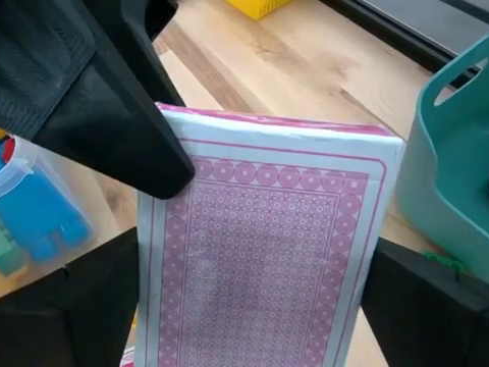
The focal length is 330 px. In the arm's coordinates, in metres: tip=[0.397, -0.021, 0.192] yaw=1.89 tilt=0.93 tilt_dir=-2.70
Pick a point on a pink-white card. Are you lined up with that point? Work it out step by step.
Pink-white card: at (259, 243)
Where the gripper would land, going straight down: (249, 241)
Error right in the picture ≈ 0.004 m
Error up in the picture ≈ -0.008 m
Picture right, in the arm's axes = (cos(yaw), sin(yaw)) = (cos(1.89), sin(1.89)) = (-0.314, 0.949)
Picture up, in the arm's axes = (-sin(yaw), cos(yaw)) = (-0.949, -0.314)
Move = error right * picture right + error up * picture up = 0.004 * (-0.314, 0.949) + (-0.008) * (-0.949, -0.314) = (0.006, 0.006) m
New position = tip + move = (0.397, -0.021) + (0.006, 0.006) = (0.403, -0.015) m
Distance to move = sqrt(0.006^2 + 0.006^2) = 0.008 m
Lined up (within 0.02 m)? 0.008 < 0.02, so yes
